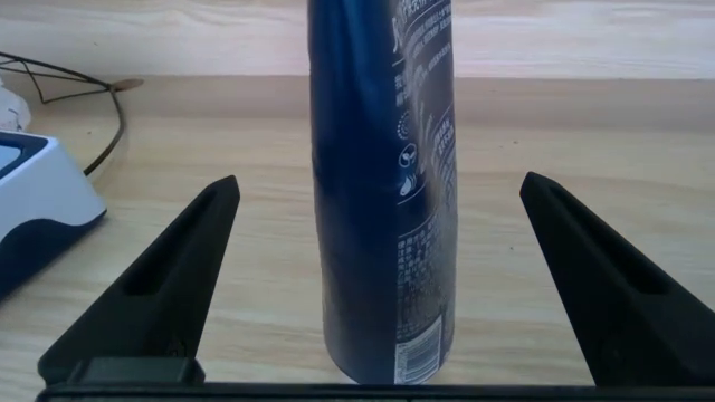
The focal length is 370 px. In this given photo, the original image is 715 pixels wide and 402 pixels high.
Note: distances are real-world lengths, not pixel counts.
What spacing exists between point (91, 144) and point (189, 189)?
16.4cm

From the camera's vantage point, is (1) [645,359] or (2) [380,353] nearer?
(1) [645,359]

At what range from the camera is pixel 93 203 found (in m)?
0.270

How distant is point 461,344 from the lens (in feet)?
0.634

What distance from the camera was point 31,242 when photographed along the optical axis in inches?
9.12

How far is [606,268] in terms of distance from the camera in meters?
0.080

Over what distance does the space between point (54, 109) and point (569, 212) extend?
1.884 feet

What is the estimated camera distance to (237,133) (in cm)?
38.1

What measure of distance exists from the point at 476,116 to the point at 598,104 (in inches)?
5.35

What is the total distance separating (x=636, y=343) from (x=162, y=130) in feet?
1.420

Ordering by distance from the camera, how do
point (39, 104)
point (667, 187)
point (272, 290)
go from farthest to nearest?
1. point (39, 104)
2. point (667, 187)
3. point (272, 290)

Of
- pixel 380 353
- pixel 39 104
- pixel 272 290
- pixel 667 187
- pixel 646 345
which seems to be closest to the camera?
pixel 646 345

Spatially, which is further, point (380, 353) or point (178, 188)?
point (178, 188)

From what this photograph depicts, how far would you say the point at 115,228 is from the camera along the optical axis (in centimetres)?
27.3

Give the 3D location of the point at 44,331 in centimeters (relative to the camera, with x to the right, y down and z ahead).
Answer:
(-18.0, 7.7, 20.7)

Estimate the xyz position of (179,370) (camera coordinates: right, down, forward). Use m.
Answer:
(-0.029, 0.028, 0.058)

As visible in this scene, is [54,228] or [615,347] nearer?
[615,347]

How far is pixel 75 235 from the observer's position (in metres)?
0.259

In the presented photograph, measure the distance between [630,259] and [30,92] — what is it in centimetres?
66.9

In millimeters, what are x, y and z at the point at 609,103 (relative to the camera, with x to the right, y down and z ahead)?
(272, -102, 392)

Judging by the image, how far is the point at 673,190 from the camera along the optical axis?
28.3 centimetres

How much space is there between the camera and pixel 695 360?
0.201ft
